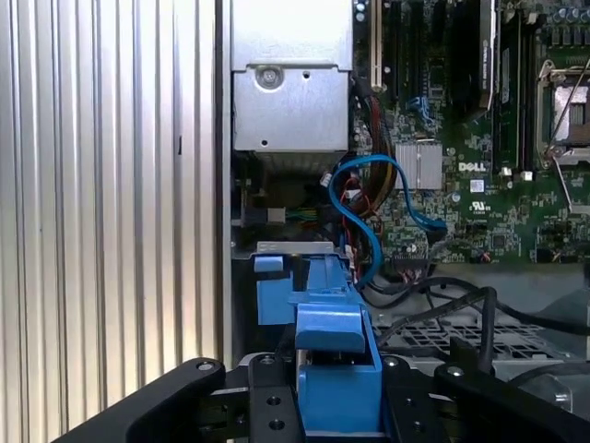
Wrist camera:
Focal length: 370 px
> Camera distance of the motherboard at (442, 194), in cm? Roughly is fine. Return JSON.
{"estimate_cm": 34}
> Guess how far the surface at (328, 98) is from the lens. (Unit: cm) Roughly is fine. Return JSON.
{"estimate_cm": 20}
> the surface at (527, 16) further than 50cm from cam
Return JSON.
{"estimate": false}
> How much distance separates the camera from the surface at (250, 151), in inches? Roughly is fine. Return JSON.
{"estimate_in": 8}
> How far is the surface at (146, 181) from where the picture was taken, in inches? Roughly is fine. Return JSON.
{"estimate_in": 14}
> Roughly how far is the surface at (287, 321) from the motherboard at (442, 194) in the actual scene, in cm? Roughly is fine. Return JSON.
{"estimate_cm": 22}
